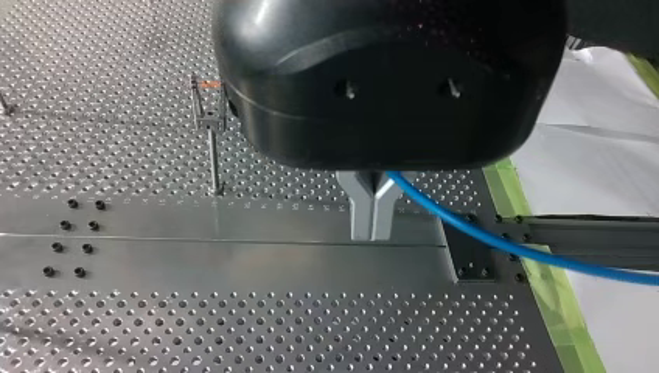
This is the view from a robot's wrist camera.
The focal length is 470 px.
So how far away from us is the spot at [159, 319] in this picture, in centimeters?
47.7 cm

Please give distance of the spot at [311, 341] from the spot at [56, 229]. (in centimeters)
30.7 cm

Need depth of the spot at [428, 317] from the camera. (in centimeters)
52.2 cm

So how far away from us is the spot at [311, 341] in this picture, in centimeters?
48.5 cm

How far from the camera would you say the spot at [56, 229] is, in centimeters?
52.4 cm

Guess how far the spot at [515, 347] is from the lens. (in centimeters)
51.5 cm

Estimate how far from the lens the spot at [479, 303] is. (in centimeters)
54.3 cm

